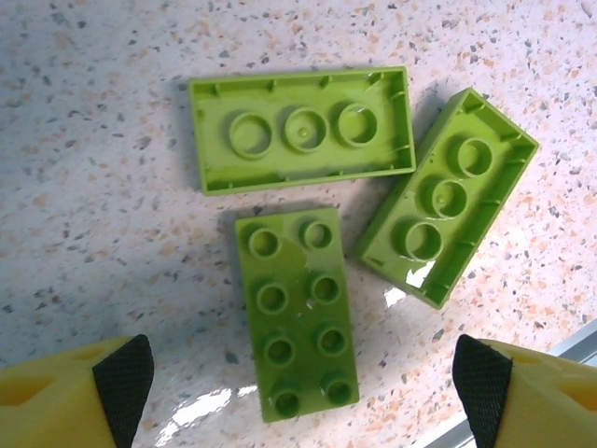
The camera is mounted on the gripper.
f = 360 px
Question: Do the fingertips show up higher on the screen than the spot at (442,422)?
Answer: Yes.

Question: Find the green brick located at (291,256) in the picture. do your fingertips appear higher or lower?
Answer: Lower.

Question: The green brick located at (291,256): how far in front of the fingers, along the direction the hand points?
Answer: 2.6cm forward.

